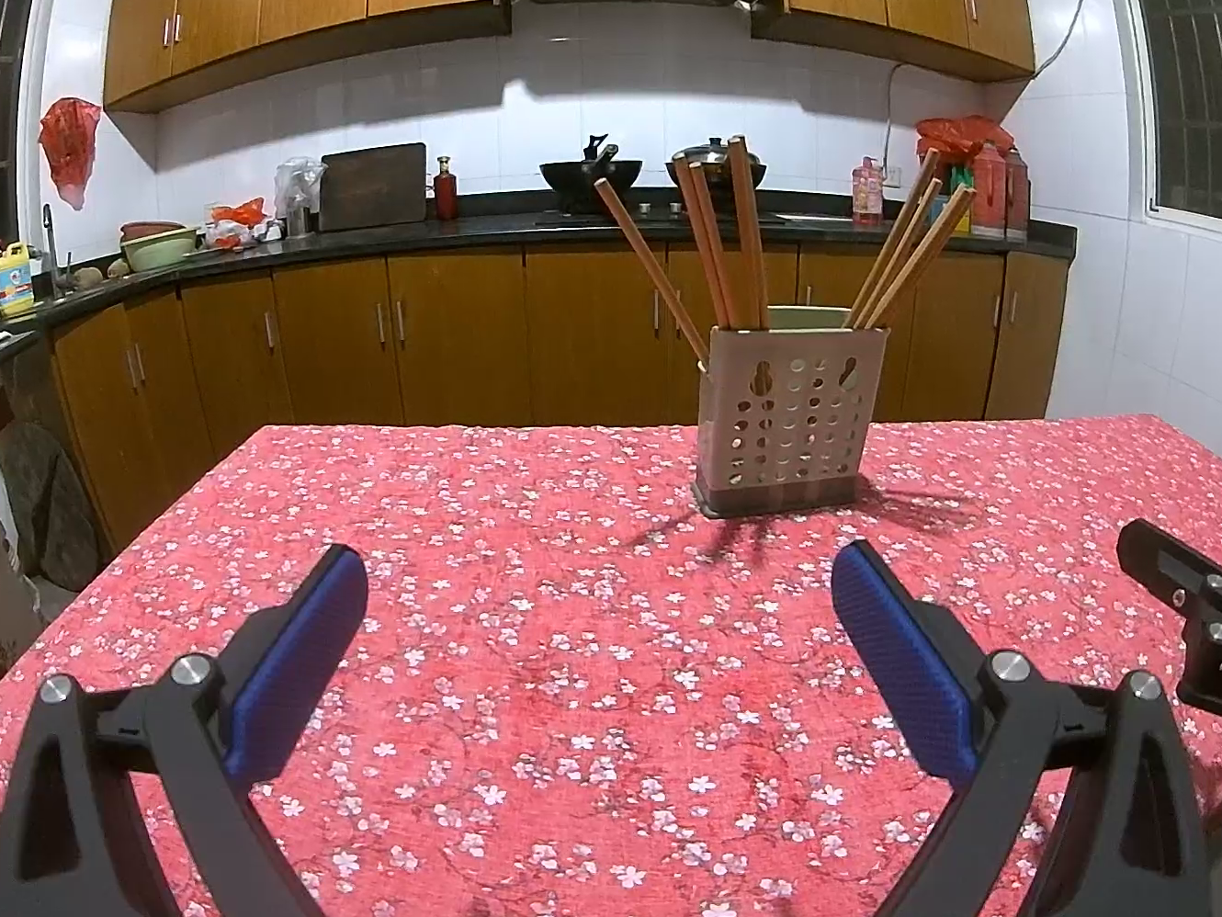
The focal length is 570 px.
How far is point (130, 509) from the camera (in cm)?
115.7
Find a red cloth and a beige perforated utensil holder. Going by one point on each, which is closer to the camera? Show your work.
Red cloth: pixel (601, 717), depth ≈ 24.1 cm
Beige perforated utensil holder: pixel (789, 393), depth ≈ 37.6 cm
Comparison: 24.1 < 37.6
Closer: red cloth
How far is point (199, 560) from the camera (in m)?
0.33
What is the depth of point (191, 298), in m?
1.43
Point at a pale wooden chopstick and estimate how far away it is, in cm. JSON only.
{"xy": [753, 314], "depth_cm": 34.8}
